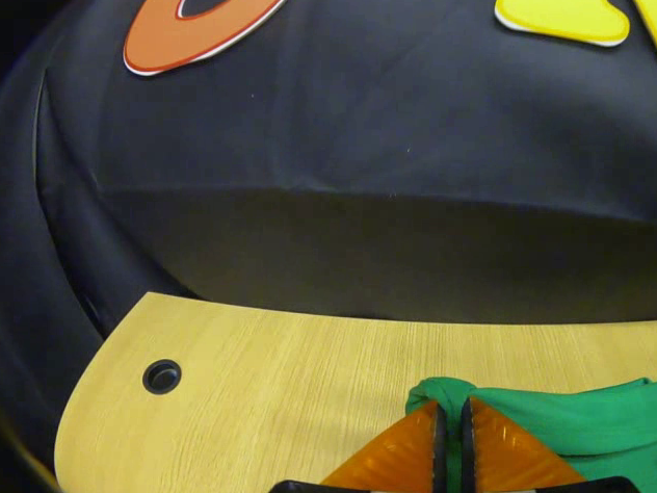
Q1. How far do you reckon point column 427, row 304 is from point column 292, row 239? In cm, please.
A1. 16.1 cm

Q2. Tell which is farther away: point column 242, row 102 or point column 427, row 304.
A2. Point column 427, row 304

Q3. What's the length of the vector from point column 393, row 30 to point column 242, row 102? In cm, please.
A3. 14.2 cm

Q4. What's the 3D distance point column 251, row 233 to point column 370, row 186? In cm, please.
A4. 14.0 cm

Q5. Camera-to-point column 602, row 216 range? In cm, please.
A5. 21.2 cm

